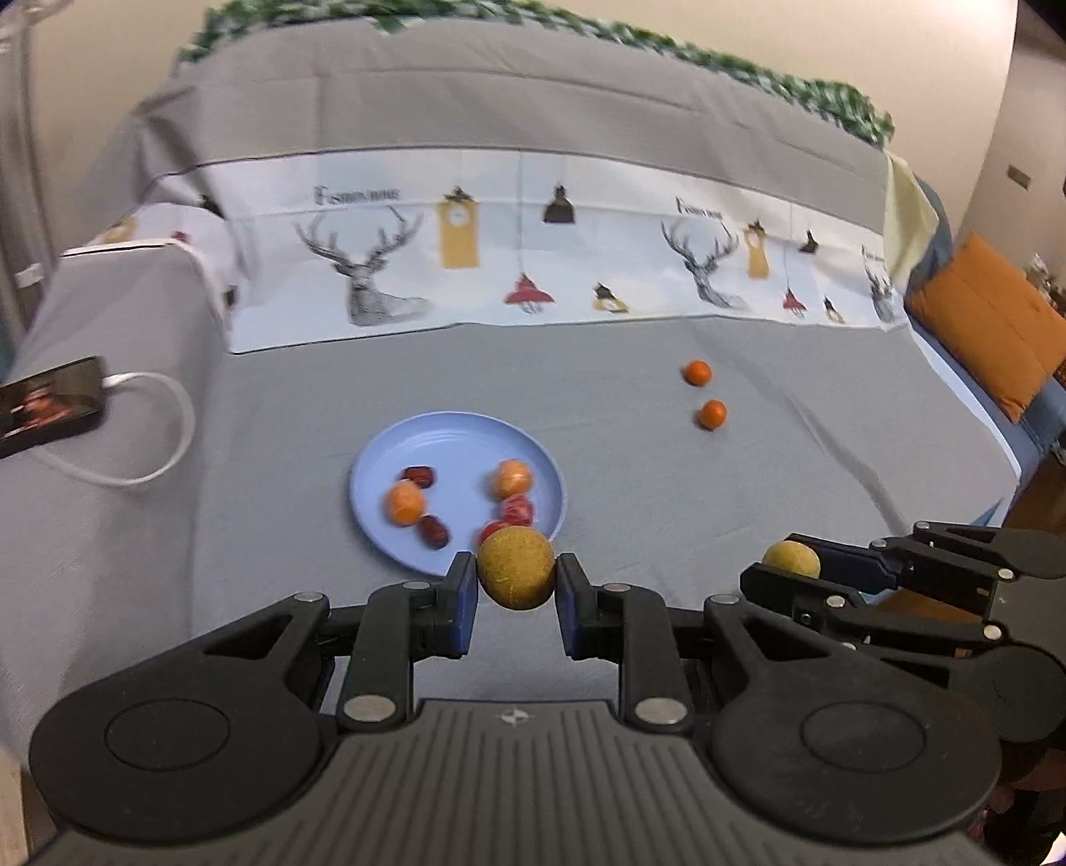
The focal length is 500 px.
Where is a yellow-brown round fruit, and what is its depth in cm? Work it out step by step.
Position in the image: (516, 557)
Opposite edges: (478, 568), (552, 568)
Size in the image = 552 − 478 = 74 px
Real size ≈ 2.1 cm
Depth = focal length × real size / size in the image = 500 × 2.1 / 74 = 14.2 cm
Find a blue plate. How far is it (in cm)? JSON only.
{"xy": [464, 446], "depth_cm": 50.8}
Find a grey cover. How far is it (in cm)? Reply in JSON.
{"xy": [845, 440], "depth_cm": 62.5}
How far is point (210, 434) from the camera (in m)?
0.453
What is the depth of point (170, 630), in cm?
26.9
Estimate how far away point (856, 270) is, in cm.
95.0
